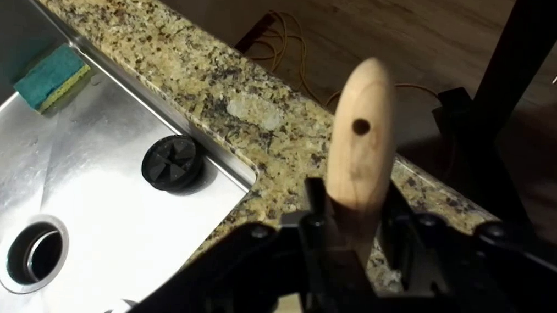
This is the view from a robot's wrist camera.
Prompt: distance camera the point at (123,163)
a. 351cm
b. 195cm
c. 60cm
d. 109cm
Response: c. 60cm

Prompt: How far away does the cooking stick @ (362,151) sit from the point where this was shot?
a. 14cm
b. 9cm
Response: a. 14cm

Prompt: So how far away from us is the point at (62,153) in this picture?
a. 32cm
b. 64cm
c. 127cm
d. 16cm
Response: b. 64cm

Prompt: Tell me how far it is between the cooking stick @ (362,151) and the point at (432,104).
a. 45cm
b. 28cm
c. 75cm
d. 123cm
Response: d. 123cm

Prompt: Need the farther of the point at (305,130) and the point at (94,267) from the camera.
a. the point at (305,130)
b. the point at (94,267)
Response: b. the point at (94,267)

